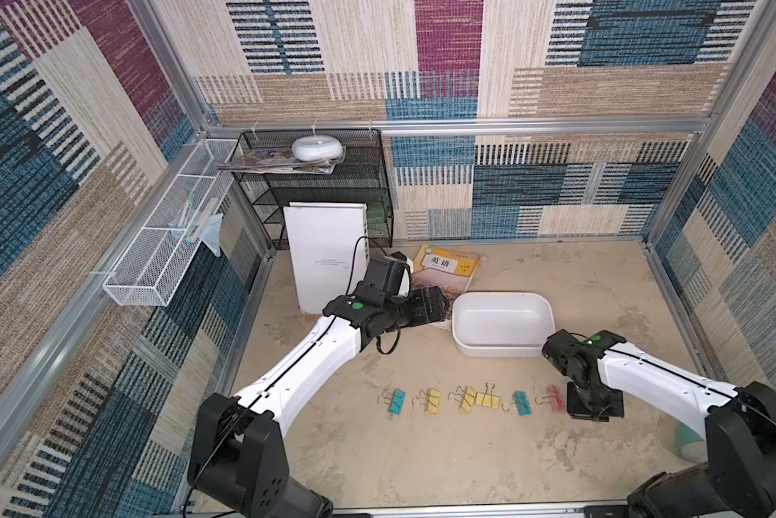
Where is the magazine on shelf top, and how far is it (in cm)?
(282, 160), 92.0 cm
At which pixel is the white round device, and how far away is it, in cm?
(314, 148), 87.5 cm
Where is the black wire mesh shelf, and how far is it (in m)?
(360, 178), 1.100 m
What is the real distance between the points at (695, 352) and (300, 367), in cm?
98.5
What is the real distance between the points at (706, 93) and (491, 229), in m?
0.617
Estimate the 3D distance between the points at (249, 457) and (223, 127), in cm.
81.2
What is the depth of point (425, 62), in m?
0.855
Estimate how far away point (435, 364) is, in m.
0.980
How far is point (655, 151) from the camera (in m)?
1.045
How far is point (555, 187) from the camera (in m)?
1.138
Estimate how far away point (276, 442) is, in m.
0.434
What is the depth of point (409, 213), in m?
1.186
